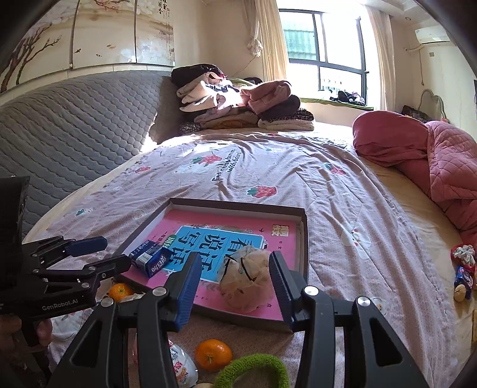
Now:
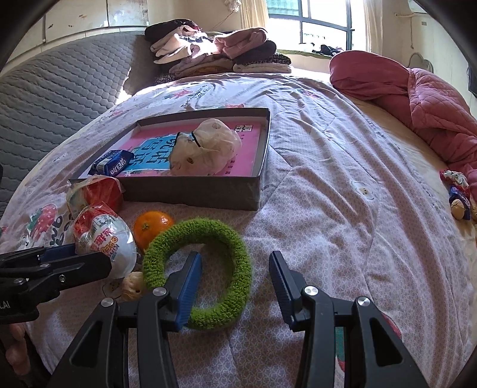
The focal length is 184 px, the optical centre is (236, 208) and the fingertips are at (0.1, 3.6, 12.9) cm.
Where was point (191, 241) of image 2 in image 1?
[248, 370]
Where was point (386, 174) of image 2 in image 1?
[401, 282]
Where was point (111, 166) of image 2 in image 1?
[152, 264]
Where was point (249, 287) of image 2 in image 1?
out of view
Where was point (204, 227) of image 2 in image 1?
[260, 363]
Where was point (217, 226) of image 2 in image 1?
[268, 360]
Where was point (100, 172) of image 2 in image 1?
[141, 269]
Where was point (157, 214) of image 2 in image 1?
[217, 344]
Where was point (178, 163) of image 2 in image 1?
[230, 293]
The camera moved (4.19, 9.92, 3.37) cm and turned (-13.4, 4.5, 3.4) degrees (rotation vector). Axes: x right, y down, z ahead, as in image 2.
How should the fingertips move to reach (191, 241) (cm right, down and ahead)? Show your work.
Same point in image 1: (248, 370)
Lens distortion: too large to triangulate
Depth by eye ≈ 12.5 cm
Right of the camera ≈ -3.2 cm
Down from the camera ≈ 2.3 cm
Offset = (right, down, depth) - fingertips = (-3.2, 2.3, 12.5) - (0.1, 3.6, 12.9) = (-3.3, -1.3, -0.4) cm
Is that point where the fingertips would close? maybe
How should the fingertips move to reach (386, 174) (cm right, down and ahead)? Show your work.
Same point in image 1: (401, 282)
Lens distortion: too large to triangulate
Depth by eye ≈ 18.6 cm
Right of the camera ≈ 20.5 cm
Down from the camera ≈ -4.7 cm
Offset = (right, down, depth) - fingertips = (20.5, -4.7, 18.6) - (0.1, 3.6, 12.9) = (20.4, -8.3, 5.7) cm
Is that point where the fingertips would close? no
